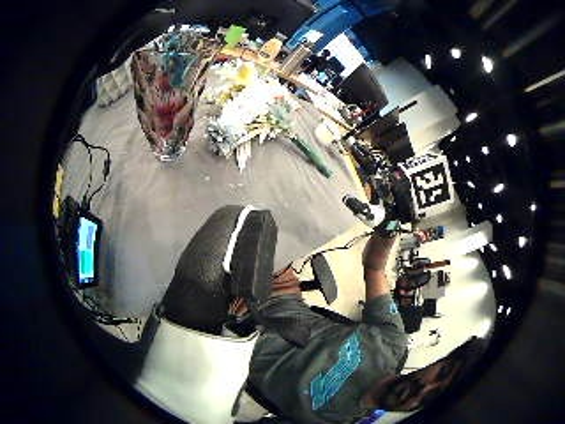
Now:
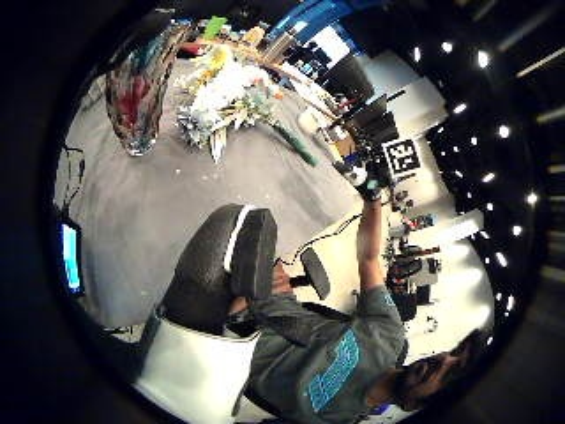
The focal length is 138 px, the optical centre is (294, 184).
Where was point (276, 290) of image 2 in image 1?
[286, 292]
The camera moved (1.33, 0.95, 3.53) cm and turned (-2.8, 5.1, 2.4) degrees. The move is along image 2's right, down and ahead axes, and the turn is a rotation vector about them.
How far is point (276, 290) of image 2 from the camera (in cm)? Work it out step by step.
Match in image 1: (286, 292)
Lens distortion: too large to triangulate
Depth by eye: about 37.0 cm
